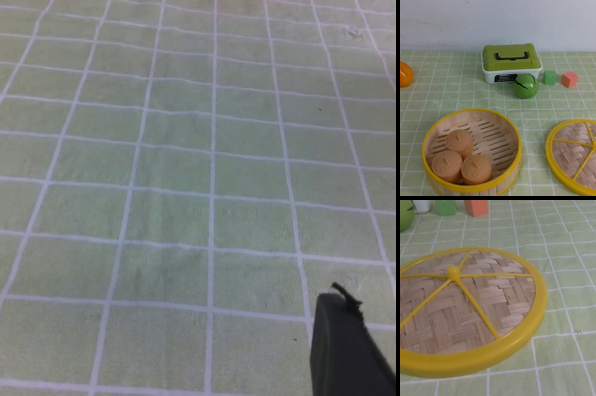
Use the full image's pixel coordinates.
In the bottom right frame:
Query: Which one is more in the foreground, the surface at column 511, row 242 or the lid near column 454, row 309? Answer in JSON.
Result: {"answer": "lid near column 454, row 309"}
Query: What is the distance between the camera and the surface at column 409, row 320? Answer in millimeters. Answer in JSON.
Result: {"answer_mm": 276}
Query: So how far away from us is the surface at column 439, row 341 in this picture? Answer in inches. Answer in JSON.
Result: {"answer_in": 10.0}
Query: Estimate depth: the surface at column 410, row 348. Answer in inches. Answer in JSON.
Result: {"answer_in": 10.0}
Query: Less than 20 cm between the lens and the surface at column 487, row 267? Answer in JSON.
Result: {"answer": false}
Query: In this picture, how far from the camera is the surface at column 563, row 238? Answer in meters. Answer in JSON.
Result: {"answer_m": 0.424}
